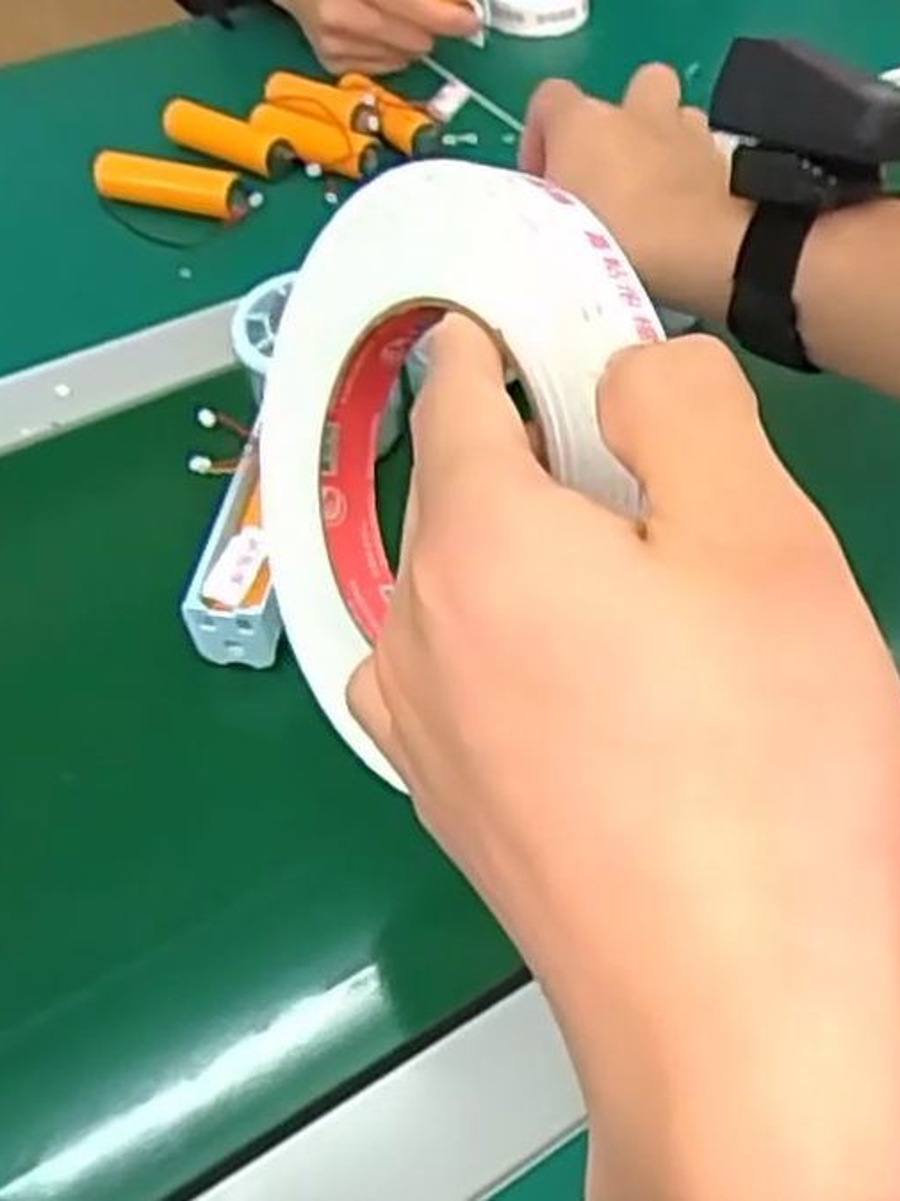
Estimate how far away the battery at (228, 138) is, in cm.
63.3
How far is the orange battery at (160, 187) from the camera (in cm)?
60.4
